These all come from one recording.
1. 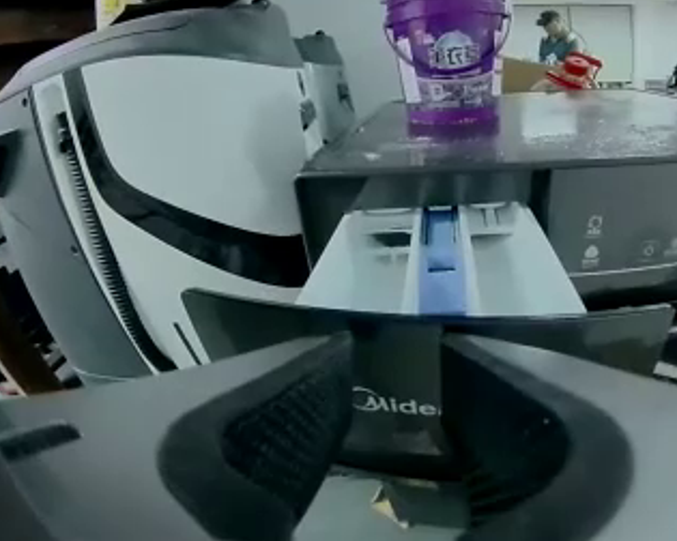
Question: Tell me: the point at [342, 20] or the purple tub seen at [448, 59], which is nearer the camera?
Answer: The purple tub seen at [448, 59]

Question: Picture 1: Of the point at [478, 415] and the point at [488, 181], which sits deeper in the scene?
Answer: The point at [488, 181]

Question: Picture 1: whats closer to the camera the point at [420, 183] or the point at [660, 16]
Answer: The point at [420, 183]

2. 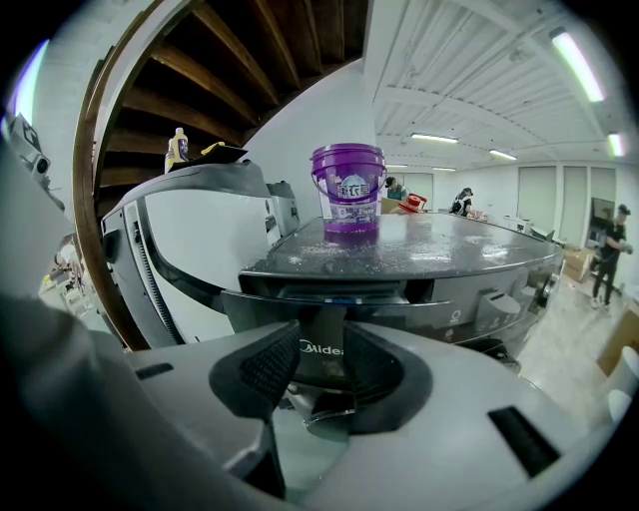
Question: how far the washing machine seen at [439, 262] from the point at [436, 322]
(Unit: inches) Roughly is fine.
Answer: Around 3 in

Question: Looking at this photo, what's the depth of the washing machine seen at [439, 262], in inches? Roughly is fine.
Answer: Around 5 in

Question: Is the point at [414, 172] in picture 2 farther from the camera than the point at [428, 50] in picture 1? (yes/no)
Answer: Yes

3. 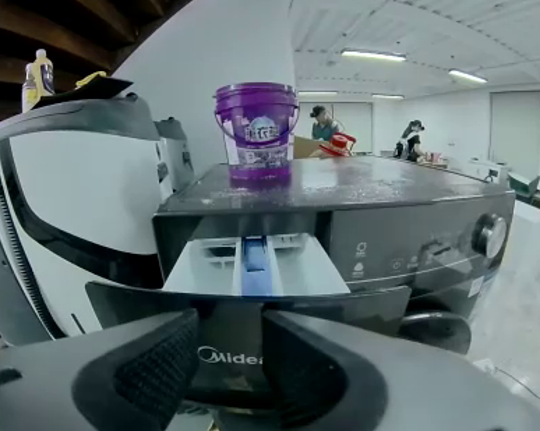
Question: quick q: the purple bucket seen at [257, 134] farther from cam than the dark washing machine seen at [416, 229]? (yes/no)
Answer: Yes

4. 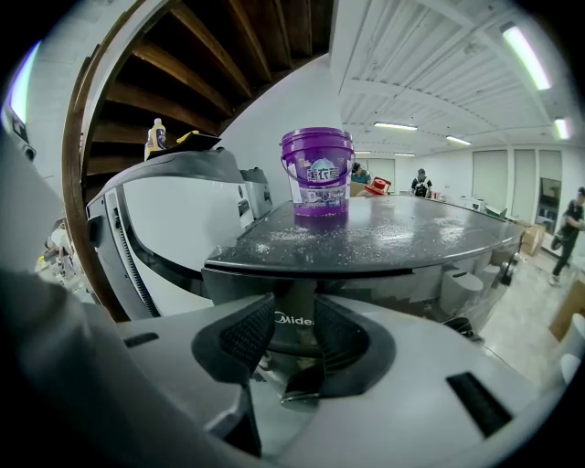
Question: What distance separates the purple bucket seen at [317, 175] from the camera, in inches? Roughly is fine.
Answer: Around 10 in

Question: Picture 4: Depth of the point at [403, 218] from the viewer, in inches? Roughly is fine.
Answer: Around 8 in

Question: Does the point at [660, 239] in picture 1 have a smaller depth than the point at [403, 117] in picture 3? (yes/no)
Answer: Yes

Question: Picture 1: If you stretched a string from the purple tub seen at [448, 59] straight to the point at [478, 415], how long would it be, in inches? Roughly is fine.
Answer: Around 15 in

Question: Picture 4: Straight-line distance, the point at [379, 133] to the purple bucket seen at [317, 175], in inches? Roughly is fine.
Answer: Around 208 in

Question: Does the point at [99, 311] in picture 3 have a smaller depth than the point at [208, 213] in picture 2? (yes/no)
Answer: Yes

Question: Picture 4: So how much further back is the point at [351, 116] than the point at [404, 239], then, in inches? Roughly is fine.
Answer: Around 106 in

